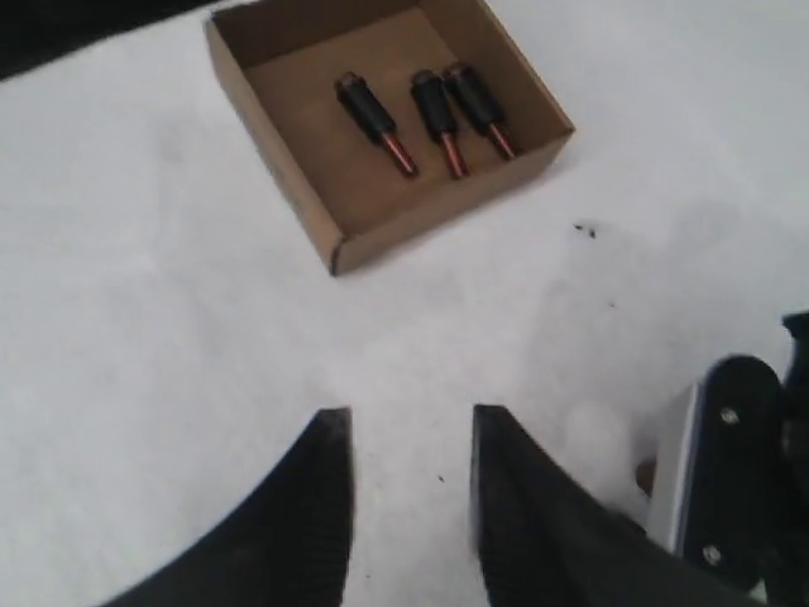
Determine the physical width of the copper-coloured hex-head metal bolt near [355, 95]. I'd put it at 1.8 cm.
